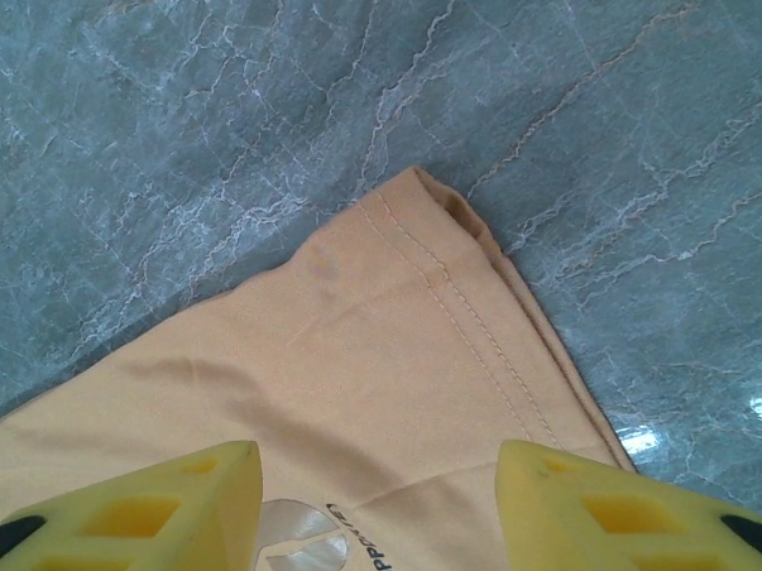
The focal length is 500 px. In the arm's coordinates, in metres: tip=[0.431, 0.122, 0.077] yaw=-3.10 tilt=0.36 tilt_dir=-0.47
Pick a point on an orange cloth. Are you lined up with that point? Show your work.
Orange cloth: pixel (378, 363)
Spot straight below the gripper: (439, 345)
Offset right in the image ≈ -0.019 m
Offset up in the image ≈ -0.008 m
Image right, in the arm's axes = (cos(yaw), sin(yaw)) = (cos(-3.10), sin(-3.10)) = (-0.999, -0.042)
Image up, in the arm's axes = (-sin(yaw), cos(yaw)) = (0.042, -0.999)
Move = offset right × image right + offset up × image up = -0.019 × (-0.999, -0.042) + (-0.008) × (0.042, -0.999) = (0.019, 0.009) m
New position = tip + move = (0.431, 0.122) + (0.019, 0.009) = (0.450, 0.131) m
Length of the move = √(0.019² + 0.009²) = 0.021 m
Lined up (within 0.02 m)? 0.021 ≥ 0.02, so no
